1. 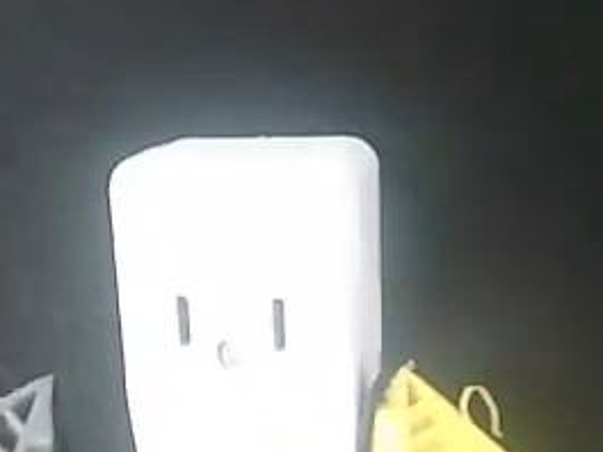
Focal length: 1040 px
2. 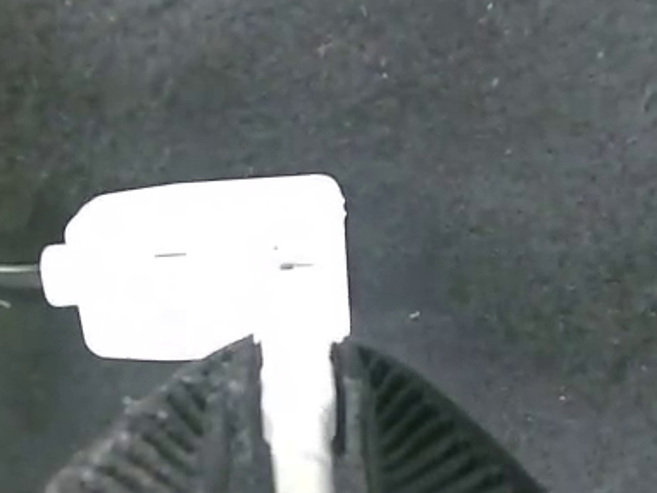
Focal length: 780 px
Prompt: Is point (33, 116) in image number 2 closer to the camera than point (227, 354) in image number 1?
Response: no

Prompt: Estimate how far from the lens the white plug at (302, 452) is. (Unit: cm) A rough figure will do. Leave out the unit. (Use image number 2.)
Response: 12

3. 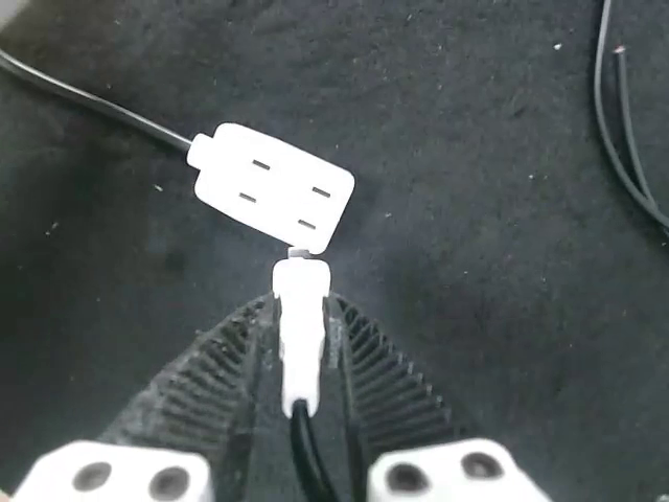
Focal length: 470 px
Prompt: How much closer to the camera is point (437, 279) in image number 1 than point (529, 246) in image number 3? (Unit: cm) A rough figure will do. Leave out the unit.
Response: 3

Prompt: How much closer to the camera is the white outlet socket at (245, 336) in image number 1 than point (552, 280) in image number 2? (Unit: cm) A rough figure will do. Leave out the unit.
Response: 3

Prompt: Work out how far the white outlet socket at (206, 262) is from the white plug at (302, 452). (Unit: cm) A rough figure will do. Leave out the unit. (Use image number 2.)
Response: 4

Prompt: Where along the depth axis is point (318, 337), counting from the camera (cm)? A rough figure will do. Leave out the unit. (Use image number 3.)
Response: 12

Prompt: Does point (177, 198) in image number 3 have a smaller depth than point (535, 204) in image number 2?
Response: no

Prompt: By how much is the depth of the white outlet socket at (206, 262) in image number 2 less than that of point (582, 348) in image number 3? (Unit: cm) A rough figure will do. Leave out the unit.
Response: 5

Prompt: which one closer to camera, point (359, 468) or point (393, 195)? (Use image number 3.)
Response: point (359, 468)

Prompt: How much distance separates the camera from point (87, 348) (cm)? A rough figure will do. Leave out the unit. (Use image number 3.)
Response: 19

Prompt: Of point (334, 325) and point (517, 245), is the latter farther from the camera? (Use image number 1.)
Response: yes

